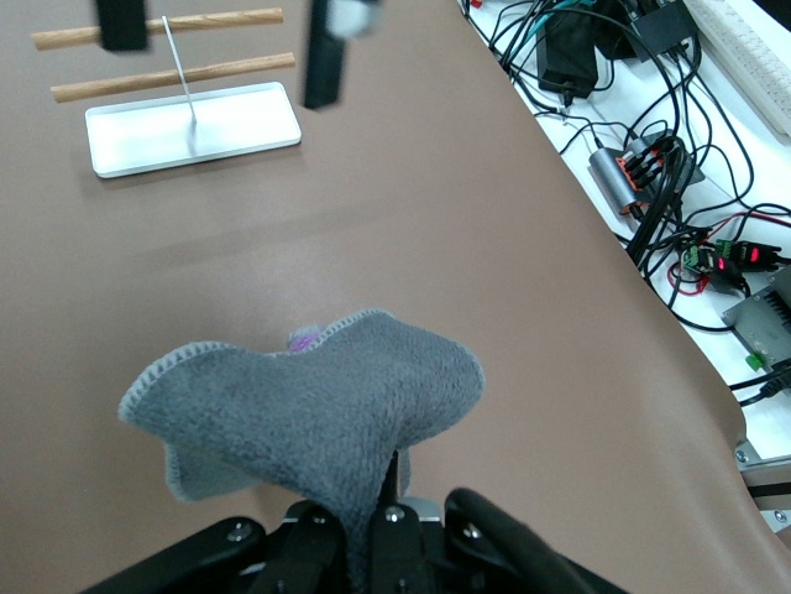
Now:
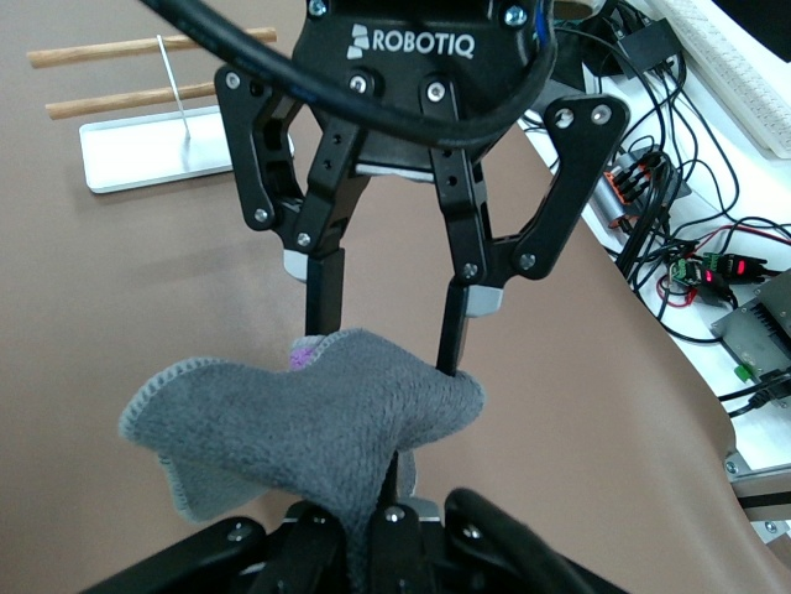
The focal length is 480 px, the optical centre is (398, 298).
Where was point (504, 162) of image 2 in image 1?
[512, 145]
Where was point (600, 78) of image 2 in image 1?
[612, 61]
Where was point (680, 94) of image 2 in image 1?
[695, 78]
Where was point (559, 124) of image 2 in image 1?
moved
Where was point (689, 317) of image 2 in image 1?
[700, 305]
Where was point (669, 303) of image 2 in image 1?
[680, 291]
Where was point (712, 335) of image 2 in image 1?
[724, 324]
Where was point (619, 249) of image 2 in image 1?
[630, 236]
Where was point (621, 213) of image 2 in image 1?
[632, 199]
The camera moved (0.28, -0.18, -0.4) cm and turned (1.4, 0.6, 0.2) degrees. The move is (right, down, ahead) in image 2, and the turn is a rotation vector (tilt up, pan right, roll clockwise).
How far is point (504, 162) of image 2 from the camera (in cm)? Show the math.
In image 1: (512, 145)
Lens distortion: small
With the camera's turn undone = (512, 145) rotated by (-1.4, -0.6, -0.2) degrees = (505, 158)
Parallax in y = 158 - 162 = -4 px, too small to triangulate
Depth ≈ 64.2 cm
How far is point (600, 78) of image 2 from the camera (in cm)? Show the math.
In image 1: (612, 61)
Lens distortion: small
With the camera's turn undone = (612, 61) rotated by (-1.4, -0.6, -0.2) degrees = (603, 76)
Parallax in x = 603 - 600 = 3 px, too small to triangulate
Depth ≈ 76.3 cm
